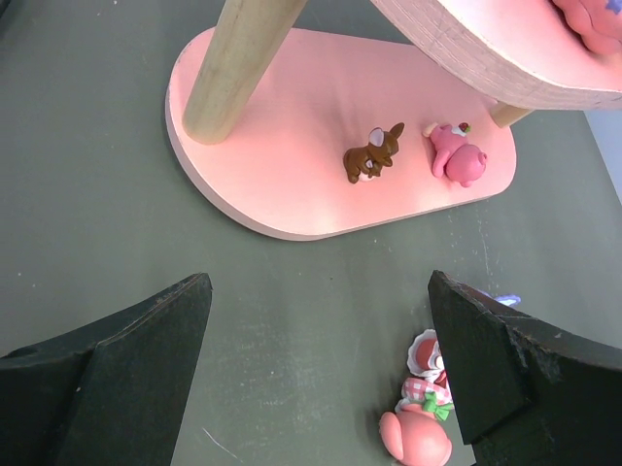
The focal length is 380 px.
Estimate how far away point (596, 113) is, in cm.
70.0
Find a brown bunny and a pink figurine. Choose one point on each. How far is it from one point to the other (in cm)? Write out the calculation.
Brown bunny: at (367, 159), depth ≈ 27.9 cm
Pink figurine: at (459, 159), depth ≈ 33.7 cm
Offset across the image ≈ 9.0 cm
Depth offset = 33.7 - 27.9 = 5.8 cm
Straight-line distance = sqrt(offset across the image^2 + depth offset^2) = sqrt(9.0^2 + 5.8^2) = 10.7 cm
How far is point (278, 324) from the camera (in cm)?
25.9
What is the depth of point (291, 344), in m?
0.259
